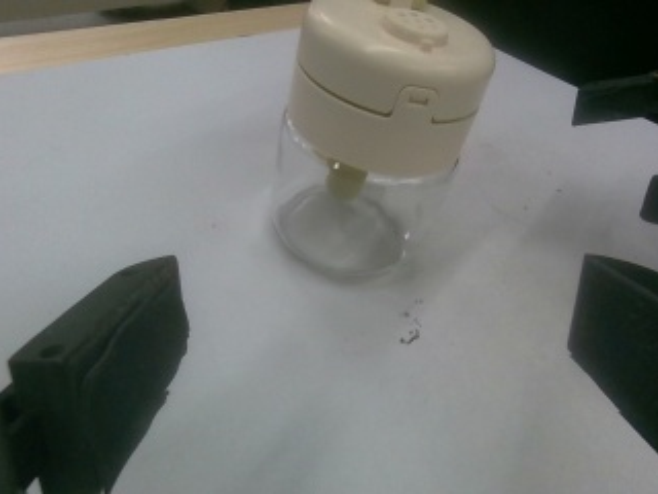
Question: Of the spot at pixel (x=202, y=402) and the spot at pixel (x=576, y=387), which is a longer way from the camera?
Answer: the spot at pixel (x=576, y=387)

Question: Of the spot at pixel (x=286, y=420) and the spot at pixel (x=153, y=188), which is a longer way from the camera?
Answer: the spot at pixel (x=153, y=188)

Question: Of the spot at pixel (x=68, y=301) and the spot at pixel (x=371, y=128), which is a longer way from the camera?
Answer: the spot at pixel (x=68, y=301)

Question: How much distance lies between the spot at pixel (x=202, y=402) and the spot at pixel (x=42, y=198), point to point?
Answer: 14.0 cm

